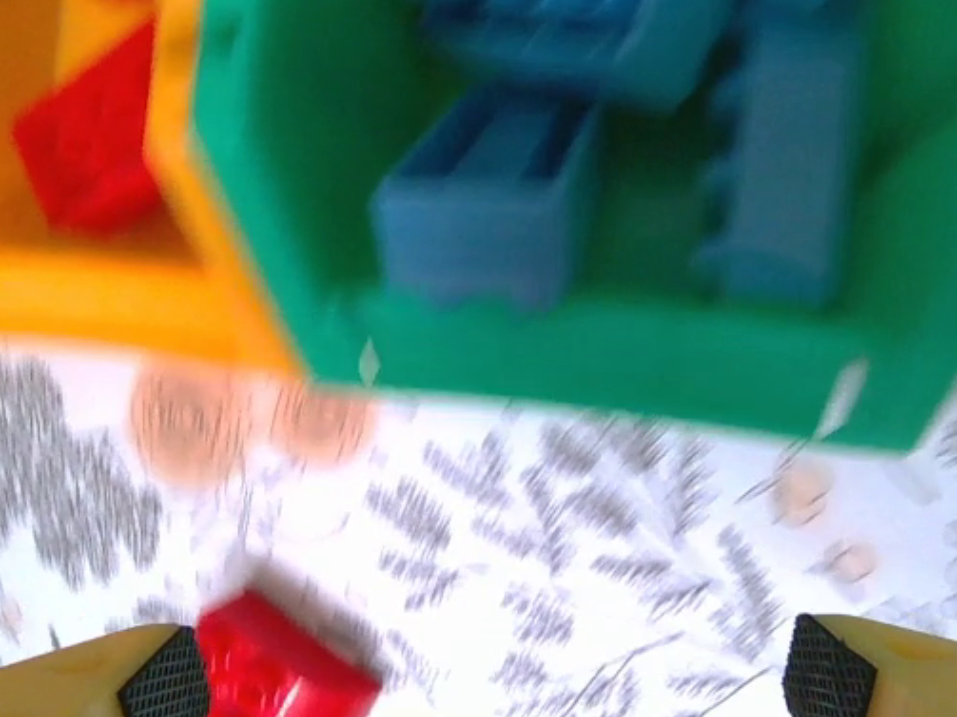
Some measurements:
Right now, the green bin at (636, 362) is 6.2 cm from the gripper tips.
